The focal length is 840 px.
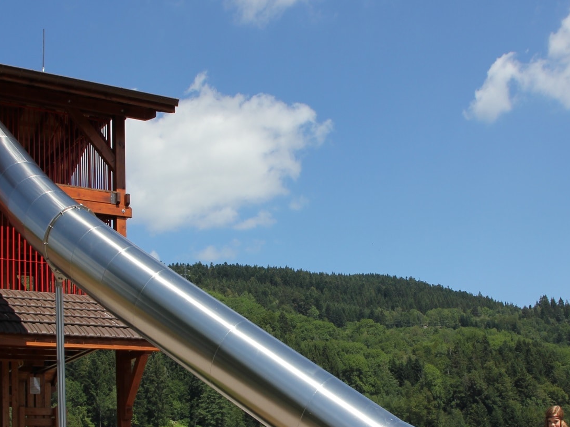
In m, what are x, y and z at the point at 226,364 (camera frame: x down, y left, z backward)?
(2.06, 0.79, -11.36)

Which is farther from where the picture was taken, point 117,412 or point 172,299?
point 117,412

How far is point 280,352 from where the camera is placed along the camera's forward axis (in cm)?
1145

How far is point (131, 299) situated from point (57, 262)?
5.80 feet

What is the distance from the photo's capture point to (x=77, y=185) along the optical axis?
1664cm

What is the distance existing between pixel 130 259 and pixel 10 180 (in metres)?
3.03

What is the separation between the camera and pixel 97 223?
13.3 m

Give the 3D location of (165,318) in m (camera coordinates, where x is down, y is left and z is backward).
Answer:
(1.50, 1.70, -11.92)

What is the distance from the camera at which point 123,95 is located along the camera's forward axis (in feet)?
55.5

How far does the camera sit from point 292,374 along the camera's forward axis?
36.4 ft

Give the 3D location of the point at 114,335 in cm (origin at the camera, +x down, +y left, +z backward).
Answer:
(219, 305, -1499)

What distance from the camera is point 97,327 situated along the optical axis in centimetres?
1492

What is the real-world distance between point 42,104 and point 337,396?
360 inches

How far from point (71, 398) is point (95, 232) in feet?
230

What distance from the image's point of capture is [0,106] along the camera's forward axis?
16.7 m

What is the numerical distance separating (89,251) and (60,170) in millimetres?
4880

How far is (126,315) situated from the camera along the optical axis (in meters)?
12.5

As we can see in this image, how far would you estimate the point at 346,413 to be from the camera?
10762 mm

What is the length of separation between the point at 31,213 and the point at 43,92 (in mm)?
3864

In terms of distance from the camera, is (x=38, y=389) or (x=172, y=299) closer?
(x=172, y=299)

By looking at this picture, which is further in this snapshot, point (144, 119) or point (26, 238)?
point (144, 119)
